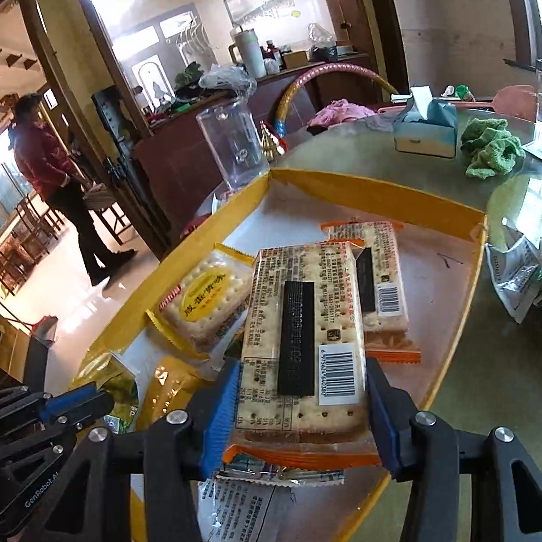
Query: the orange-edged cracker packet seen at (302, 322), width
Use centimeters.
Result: About 5.1 centimeters
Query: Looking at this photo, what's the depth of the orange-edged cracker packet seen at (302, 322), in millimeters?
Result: About 124 millimeters
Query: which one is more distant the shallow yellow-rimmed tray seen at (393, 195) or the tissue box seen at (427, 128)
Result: The tissue box
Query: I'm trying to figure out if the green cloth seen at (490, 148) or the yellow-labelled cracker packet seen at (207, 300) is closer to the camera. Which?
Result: The yellow-labelled cracker packet
